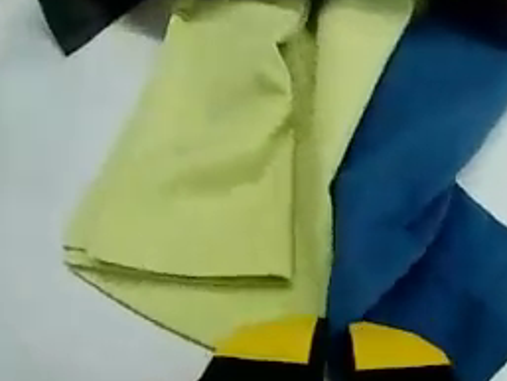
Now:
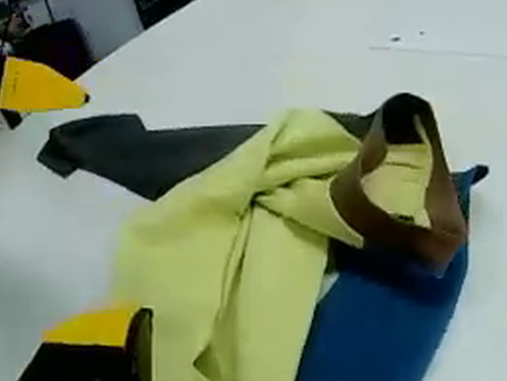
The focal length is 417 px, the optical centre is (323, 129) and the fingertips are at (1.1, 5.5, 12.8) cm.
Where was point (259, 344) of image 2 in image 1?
[348, 39]
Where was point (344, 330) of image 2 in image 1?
[424, 63]
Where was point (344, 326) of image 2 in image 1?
[424, 60]
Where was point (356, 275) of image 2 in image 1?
[436, 25]
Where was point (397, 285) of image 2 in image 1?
[481, 35]
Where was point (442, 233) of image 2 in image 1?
out of view
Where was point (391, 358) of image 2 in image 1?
[468, 88]
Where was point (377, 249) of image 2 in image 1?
out of view
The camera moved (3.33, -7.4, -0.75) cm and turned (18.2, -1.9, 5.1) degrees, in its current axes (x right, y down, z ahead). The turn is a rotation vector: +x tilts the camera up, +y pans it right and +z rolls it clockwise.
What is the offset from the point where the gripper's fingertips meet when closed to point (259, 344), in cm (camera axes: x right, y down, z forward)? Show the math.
Match in image 1: (348, 39)
Lens distortion: too large to triangulate
Depth by eye: about 18.5 cm
Right of the camera: about -3.2 cm
Down from the camera: about 10.6 cm
Offset = (right, down, depth) - fingertips = (-3.2, 10.6, 18.5) - (1.1, 5.5, 12.8) = (-4.3, 5.1, 5.7) cm
Between the fingers? no
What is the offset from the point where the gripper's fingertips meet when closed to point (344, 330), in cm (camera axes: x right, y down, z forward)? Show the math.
Match in image 1: (424, 63)
Lens distortion: too large to triangulate
Depth by eye: about 19.0 cm
Right of the camera: about 1.0 cm
Down from the camera: about 10.0 cm
Offset = (right, down, depth) - fingertips = (1.0, 10.0, 19.0) - (1.1, 5.5, 12.8) = (-0.1, 4.5, 6.2) cm
Between the fingers? no
